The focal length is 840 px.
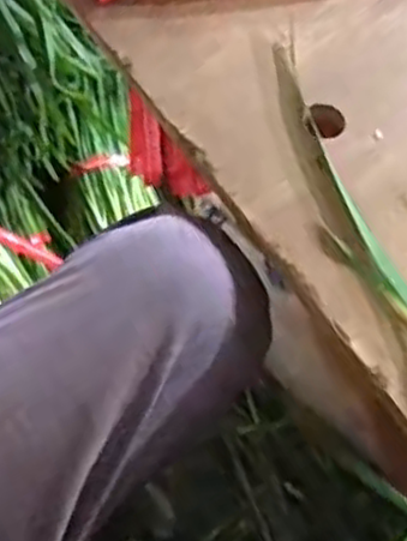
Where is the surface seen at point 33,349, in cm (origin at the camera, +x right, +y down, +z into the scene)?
(-7.9, 3.6, 38.9)

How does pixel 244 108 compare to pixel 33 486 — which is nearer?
pixel 33 486

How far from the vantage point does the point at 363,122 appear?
446mm

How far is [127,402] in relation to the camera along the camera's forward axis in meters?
0.396

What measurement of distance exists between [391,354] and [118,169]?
451 millimetres

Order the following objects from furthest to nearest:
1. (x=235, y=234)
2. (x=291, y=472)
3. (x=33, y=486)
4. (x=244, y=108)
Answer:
(x=291, y=472) > (x=235, y=234) > (x=244, y=108) > (x=33, y=486)

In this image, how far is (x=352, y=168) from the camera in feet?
1.422

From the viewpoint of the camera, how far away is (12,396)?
1.257 feet

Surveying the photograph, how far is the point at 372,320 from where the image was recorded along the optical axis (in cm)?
40.5

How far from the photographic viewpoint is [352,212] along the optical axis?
425 millimetres

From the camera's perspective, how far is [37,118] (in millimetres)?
771

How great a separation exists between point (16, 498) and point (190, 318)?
0.112 metres

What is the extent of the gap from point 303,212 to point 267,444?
0.386 metres

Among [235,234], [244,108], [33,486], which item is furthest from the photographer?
[235,234]

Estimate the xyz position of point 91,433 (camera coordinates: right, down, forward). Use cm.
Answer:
(-5.2, 7.4, 39.2)

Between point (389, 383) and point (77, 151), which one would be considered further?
point (77, 151)

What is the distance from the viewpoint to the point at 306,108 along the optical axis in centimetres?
44.7

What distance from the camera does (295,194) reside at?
1.396 ft

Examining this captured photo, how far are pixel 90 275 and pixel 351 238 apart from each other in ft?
0.423

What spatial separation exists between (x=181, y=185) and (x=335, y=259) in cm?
10.3

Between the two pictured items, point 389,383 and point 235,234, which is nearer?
point 389,383

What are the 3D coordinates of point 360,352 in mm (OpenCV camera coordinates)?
(70, 36, 398)

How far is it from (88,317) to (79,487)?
0.076 m
